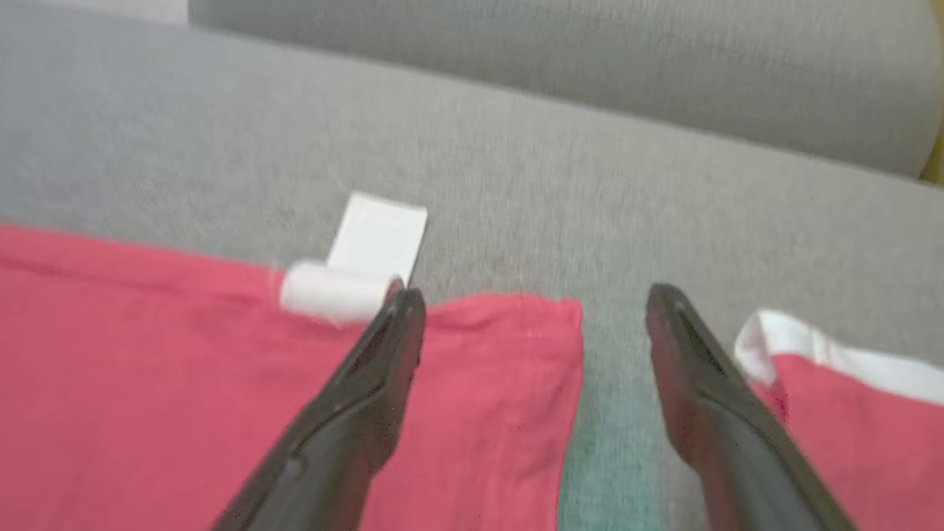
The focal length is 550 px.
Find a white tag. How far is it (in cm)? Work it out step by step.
Location: (369, 249)
Edge pixels: (338, 227), (419, 248)
Apparent size = √((419 − 338)² + (248 − 227)²) = 84 px
Actual size ≈ 2.7 cm
Depth = focal length × actual size ÷ apparent size = 550 × 2.7 ÷ 84 = 17.7 cm
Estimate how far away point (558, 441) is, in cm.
13.3
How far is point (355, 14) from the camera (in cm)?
35.2
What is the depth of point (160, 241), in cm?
16.2
